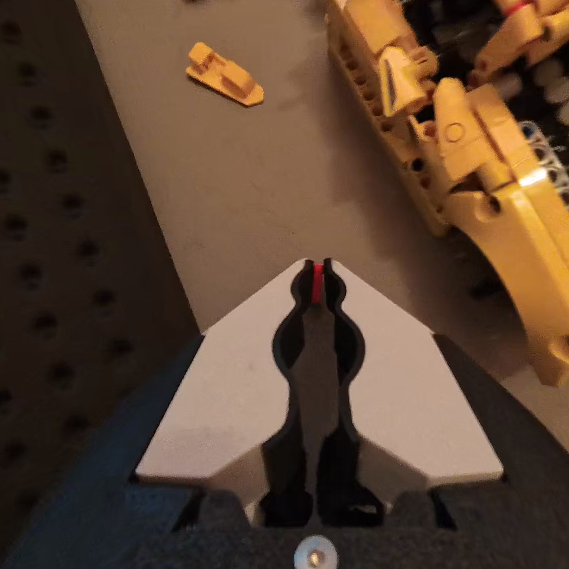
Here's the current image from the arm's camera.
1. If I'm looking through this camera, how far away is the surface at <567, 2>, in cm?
About 9.4 centimetres.
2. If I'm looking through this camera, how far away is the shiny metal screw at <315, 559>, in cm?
About 5.0 centimetres.
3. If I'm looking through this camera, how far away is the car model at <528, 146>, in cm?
About 10.8 centimetres.
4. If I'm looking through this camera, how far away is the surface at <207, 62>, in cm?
About 18.1 centimetres.
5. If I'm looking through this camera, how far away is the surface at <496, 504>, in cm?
About 5.4 centimetres.
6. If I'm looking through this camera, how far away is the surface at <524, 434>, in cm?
About 6.4 centimetres.
